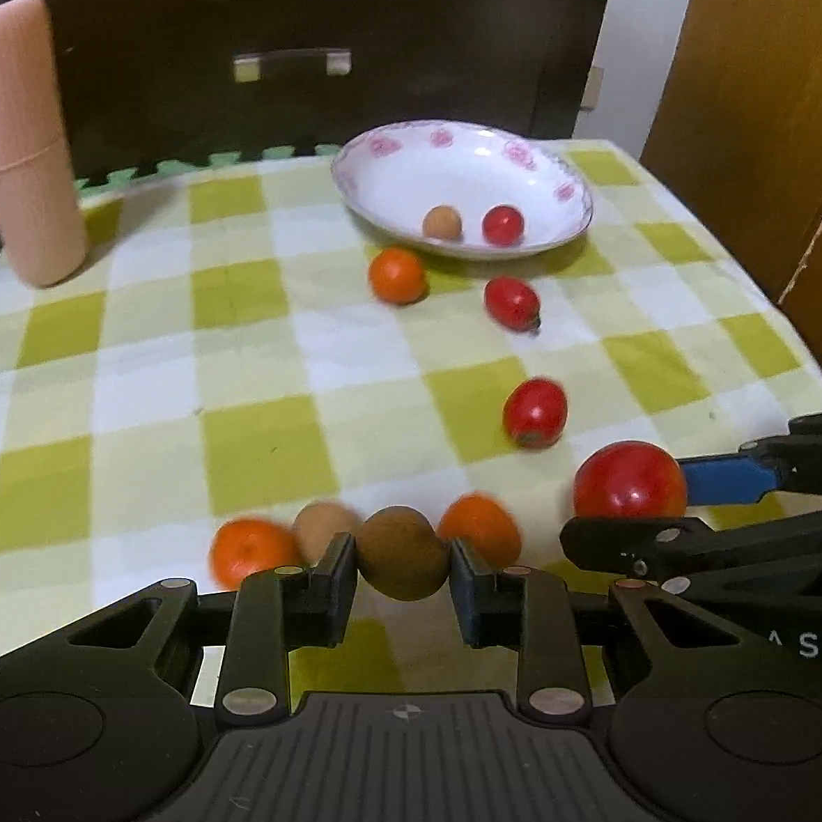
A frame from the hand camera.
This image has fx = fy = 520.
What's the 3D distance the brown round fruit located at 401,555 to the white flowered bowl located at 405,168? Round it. 33 centimeters
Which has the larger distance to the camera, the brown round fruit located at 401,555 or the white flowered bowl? the white flowered bowl
